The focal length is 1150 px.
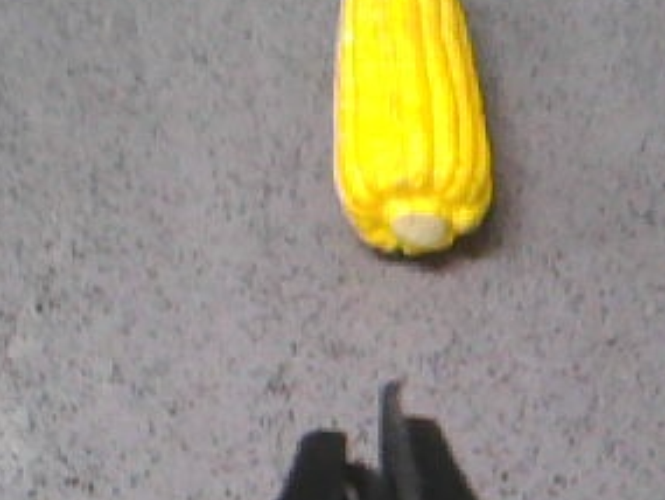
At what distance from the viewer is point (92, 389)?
1.156 feet

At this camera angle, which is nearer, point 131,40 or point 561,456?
point 561,456

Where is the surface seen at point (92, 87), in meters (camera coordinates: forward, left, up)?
(0.448, 0.094, 0.063)

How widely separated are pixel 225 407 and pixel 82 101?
0.509 feet

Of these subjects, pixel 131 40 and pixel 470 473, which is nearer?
pixel 470 473

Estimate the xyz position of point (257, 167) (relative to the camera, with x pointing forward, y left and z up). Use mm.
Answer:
(416, 27, 30)

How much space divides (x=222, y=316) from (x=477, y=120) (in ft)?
0.345

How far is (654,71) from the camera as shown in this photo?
1.475 feet

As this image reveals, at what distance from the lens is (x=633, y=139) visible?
1.386 feet

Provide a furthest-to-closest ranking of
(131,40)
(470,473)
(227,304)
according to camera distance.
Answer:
(131,40) > (227,304) > (470,473)

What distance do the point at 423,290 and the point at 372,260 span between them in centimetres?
2.1

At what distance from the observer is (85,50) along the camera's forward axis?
46.4 centimetres

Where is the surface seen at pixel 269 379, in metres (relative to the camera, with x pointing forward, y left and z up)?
(0.353, 0.019, -0.039)

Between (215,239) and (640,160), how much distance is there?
15.6 cm

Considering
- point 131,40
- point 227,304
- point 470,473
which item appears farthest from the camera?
point 131,40

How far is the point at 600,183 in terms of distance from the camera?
1.337ft

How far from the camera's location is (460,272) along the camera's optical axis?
1.247 ft

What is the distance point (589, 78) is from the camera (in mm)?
447

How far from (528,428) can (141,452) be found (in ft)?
0.371

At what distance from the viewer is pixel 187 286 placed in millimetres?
379

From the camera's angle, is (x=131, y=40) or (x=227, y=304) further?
(x=131, y=40)

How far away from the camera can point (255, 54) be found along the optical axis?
1.512 ft
